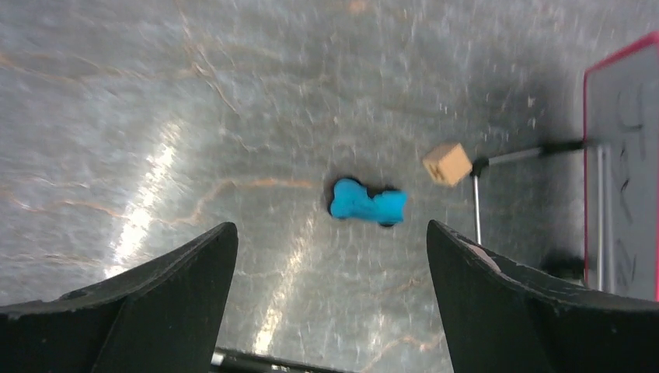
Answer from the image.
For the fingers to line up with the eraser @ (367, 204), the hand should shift 3.3 cm right.
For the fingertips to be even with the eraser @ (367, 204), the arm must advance 10.1 cm.
